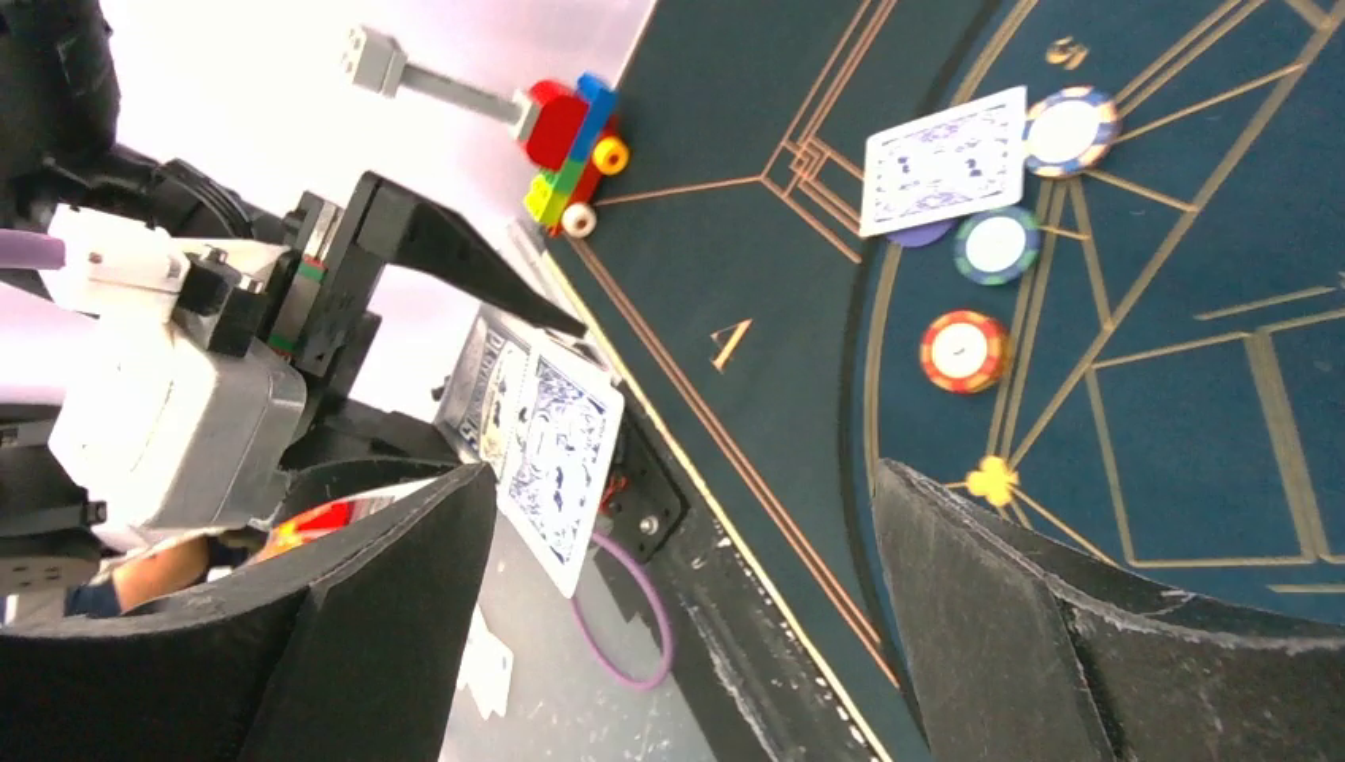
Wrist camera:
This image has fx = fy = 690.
In this image, is the card at pixel (946, 159) narrower than 20 centimeters? -> yes
